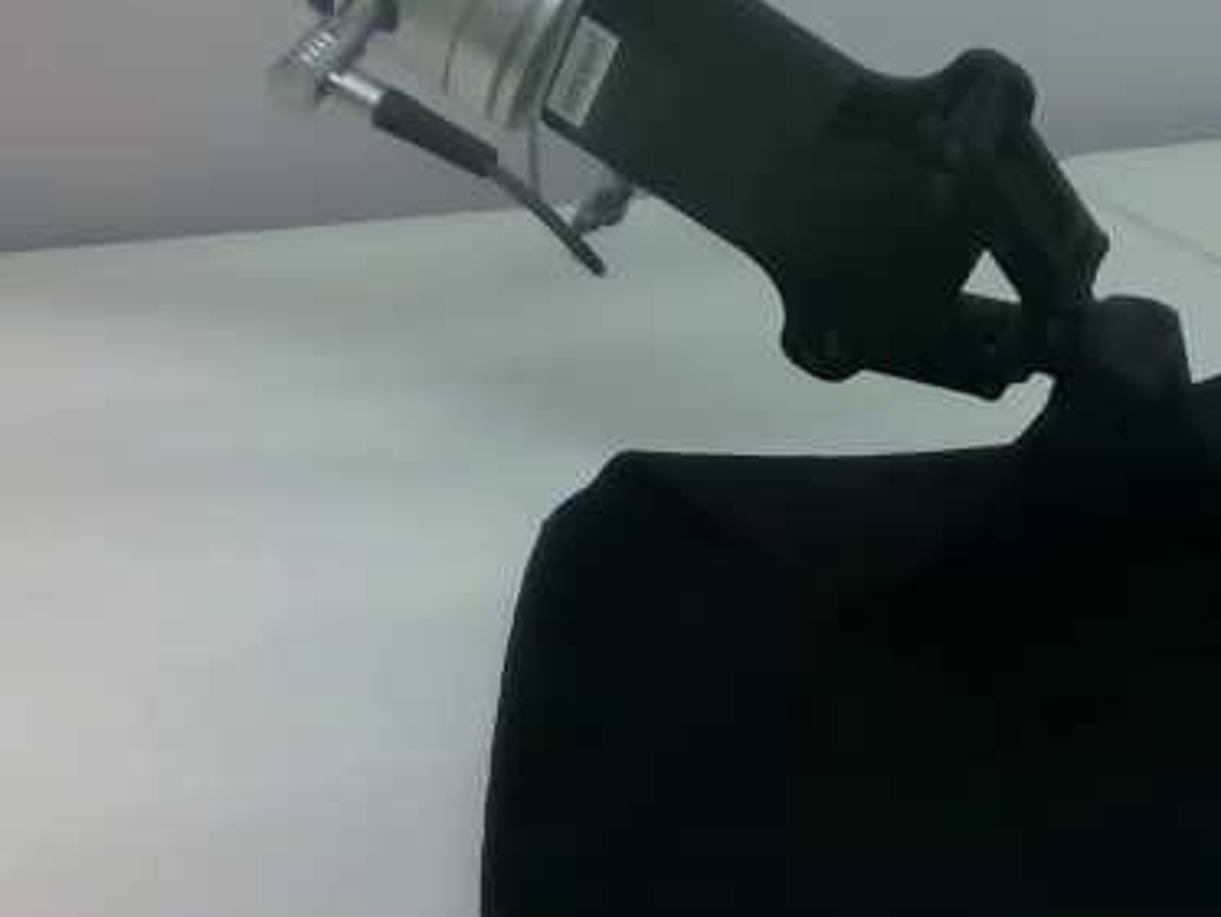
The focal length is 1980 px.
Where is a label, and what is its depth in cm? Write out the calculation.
Position in the image: (594, 50)
Opposite edges: (564, 118), (602, 27)
Apparent size = sqrt((602 - 564)**2 + (118 - 27)**2) = 99 px
Physical size ~ 2.1 cm
Depth = focal length * physical size / apparent size = 1980 * 2.1 / 99 = 42.0 cm
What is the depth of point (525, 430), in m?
0.551
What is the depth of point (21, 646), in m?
0.434
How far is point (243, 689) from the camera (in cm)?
41.9
